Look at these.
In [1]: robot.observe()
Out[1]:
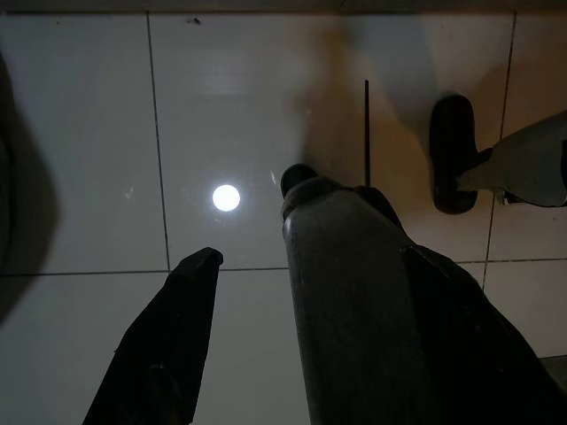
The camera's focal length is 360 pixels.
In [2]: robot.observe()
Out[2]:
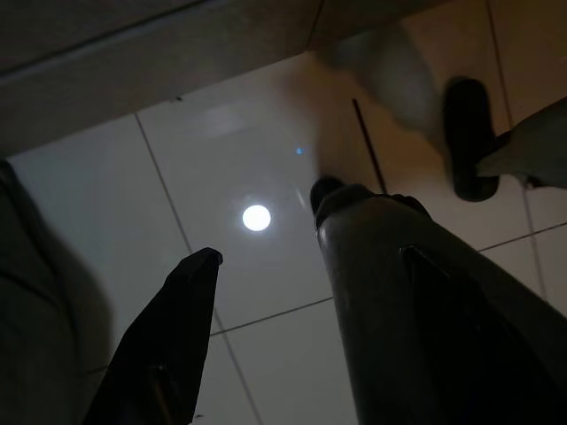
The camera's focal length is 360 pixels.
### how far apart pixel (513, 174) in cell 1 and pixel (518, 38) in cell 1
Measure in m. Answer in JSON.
{"answer_m": 0.30}

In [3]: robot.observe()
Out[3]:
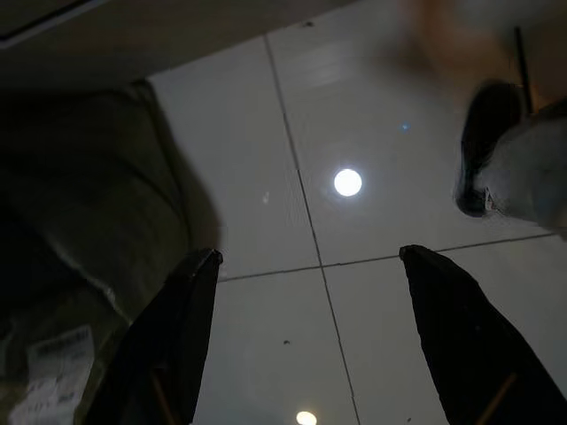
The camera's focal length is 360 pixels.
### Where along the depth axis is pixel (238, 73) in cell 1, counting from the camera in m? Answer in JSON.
{"answer_m": 0.55}

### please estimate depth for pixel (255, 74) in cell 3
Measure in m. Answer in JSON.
{"answer_m": 0.58}

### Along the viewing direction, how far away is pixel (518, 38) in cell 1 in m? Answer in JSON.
{"answer_m": 0.55}

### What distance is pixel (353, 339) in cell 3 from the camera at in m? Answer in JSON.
{"answer_m": 0.69}

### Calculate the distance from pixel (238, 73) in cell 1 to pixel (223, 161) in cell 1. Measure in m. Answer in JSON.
{"answer_m": 0.13}

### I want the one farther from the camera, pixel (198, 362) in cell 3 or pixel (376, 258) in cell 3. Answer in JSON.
{"answer": "pixel (376, 258) in cell 3"}

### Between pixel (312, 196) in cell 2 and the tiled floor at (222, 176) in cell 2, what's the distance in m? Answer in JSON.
{"answer_m": 0.15}

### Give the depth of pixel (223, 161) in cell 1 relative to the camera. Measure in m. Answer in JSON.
{"answer_m": 0.57}

